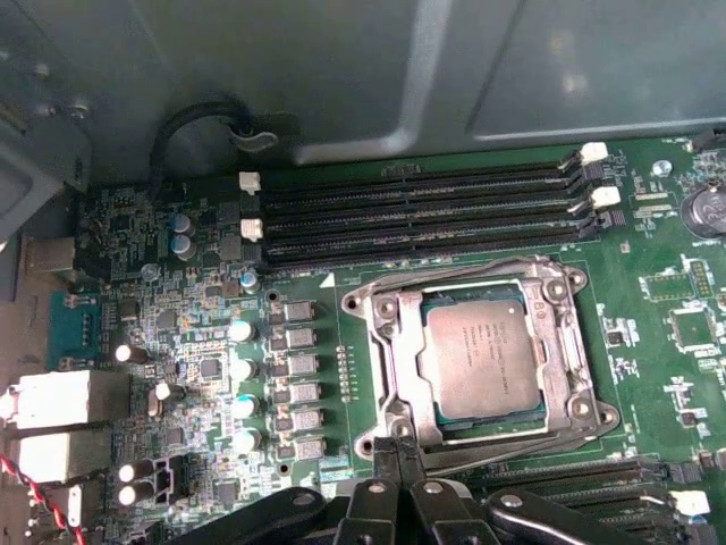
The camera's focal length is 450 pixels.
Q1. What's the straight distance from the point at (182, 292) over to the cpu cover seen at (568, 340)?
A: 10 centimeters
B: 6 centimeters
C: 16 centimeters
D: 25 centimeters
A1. C

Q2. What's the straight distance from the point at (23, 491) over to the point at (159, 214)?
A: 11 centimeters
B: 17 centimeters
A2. A

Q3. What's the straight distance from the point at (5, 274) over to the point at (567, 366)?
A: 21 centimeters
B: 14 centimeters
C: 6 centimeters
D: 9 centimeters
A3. A

